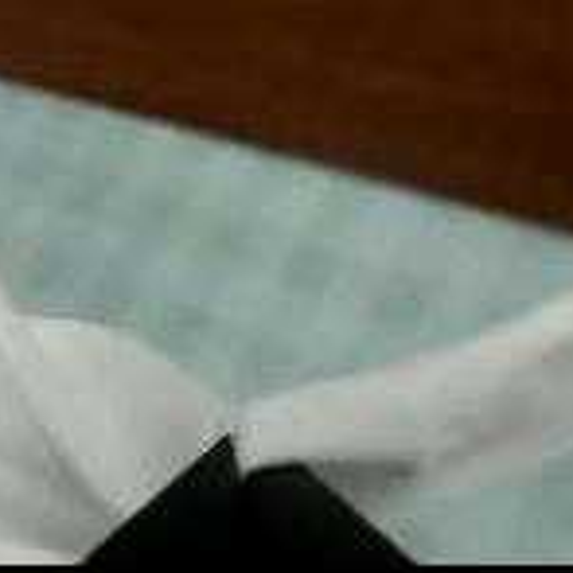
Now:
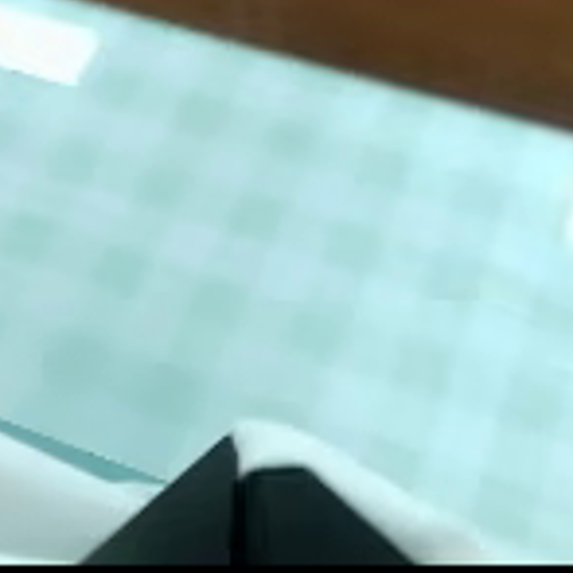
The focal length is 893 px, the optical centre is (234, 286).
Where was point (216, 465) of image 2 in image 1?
on the gripper
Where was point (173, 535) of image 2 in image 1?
on the gripper
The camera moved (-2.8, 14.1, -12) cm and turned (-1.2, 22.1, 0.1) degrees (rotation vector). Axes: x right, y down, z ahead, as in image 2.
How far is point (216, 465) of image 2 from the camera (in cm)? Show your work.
Same point in image 1: it moves with the camera, so can't triangulate
Depth ~ 17.4 cm
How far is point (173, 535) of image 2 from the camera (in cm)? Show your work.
Same point in image 1: it moves with the camera, so can't triangulate
Depth ~ 14.0 cm
